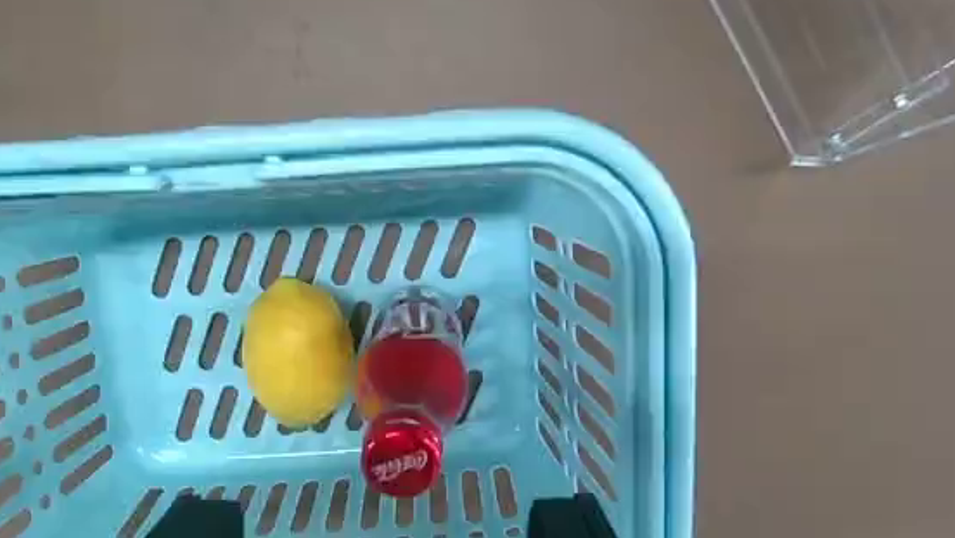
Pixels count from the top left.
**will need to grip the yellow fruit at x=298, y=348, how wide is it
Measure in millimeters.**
60 millimeters

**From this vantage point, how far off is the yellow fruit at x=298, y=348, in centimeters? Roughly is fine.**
35 centimeters

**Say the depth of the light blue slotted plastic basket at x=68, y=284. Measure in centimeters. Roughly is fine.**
37 centimeters

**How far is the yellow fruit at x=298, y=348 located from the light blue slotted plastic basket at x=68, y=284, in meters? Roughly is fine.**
0.14 meters

